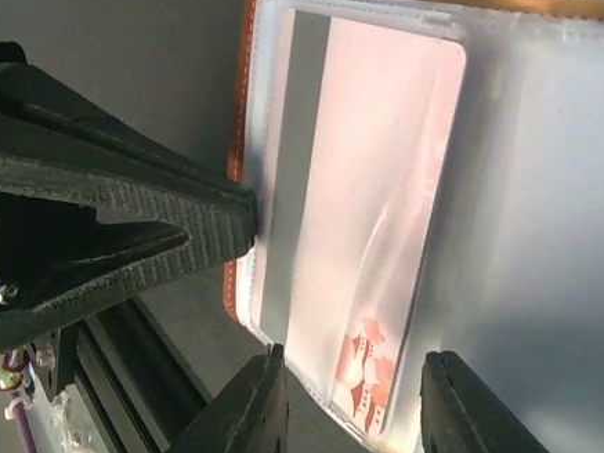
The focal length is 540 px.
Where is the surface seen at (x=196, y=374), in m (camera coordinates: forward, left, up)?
(0.209, 0.039, -0.055)

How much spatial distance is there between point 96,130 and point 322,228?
0.063 metres

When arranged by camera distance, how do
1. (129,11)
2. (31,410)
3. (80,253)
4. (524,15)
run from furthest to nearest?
1. (31,410)
2. (129,11)
3. (80,253)
4. (524,15)

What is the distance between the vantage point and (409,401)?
11.1cm

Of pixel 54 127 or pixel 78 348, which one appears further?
pixel 78 348

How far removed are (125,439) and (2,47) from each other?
18.5 cm

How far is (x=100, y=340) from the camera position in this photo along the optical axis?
0.283m

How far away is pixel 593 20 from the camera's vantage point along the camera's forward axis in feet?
0.258

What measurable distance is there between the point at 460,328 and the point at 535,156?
0.117ft

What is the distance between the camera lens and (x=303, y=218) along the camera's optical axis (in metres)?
0.129

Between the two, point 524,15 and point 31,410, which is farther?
point 31,410

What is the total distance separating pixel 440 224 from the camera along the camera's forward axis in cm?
10.0

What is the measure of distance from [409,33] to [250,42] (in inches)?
2.22

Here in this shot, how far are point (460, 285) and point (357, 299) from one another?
0.085 feet

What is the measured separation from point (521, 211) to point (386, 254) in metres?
0.031

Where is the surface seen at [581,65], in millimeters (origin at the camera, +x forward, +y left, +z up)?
(77, -42, 24)

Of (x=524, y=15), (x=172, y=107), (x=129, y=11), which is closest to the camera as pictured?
(x=524, y=15)

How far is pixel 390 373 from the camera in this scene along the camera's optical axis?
0.372 feet

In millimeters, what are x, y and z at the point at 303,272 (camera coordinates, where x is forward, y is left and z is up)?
(131, -1, -11)

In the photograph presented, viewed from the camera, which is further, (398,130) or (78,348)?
(78,348)

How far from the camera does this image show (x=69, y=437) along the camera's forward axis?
1.059 feet

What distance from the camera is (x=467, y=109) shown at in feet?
0.299

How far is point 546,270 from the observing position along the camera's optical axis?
86mm
